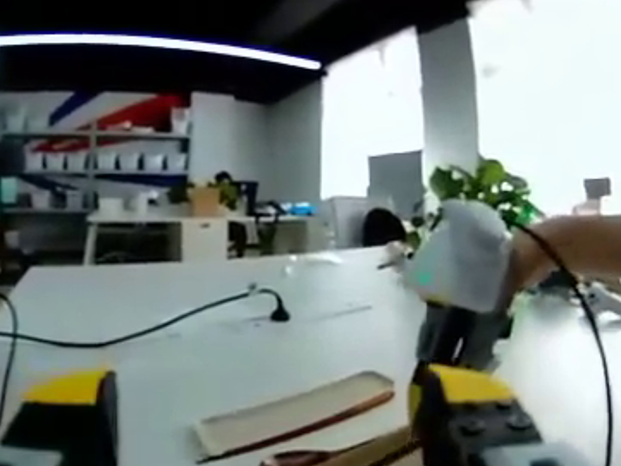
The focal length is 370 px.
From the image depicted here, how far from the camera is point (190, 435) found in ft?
0.961

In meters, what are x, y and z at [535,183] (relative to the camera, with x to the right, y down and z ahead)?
(1.672, -0.340, 2.256)

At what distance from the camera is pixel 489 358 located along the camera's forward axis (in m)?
0.251

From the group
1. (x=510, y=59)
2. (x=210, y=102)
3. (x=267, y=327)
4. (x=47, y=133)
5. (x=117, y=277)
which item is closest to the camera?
(x=267, y=327)

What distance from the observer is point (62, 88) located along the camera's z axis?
13.240ft

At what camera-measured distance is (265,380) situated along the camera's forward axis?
0.420 meters

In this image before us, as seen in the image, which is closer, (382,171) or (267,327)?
(267,327)

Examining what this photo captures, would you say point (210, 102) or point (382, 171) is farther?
point (210, 102)

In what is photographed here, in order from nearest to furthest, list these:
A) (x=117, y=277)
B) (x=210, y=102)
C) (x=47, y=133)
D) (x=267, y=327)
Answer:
(x=267, y=327), (x=117, y=277), (x=47, y=133), (x=210, y=102)

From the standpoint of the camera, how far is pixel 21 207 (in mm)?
3697

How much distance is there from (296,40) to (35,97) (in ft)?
12.519

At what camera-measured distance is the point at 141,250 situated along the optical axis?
397.9 cm

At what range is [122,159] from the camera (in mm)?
4472

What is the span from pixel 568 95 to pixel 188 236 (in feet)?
10.408

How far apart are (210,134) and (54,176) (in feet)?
8.062

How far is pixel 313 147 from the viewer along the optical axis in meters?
4.699

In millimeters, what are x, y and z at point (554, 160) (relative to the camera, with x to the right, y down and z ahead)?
(1767, -482, 2105)

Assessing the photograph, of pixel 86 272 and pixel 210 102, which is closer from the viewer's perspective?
pixel 86 272

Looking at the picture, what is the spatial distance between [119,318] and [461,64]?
3.111m

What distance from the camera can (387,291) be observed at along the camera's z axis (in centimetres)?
87.1

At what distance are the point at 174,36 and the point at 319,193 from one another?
2604 mm

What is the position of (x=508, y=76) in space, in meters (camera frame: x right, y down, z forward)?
(1.594, -1.191, 2.330)

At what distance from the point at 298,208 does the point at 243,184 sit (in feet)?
2.272
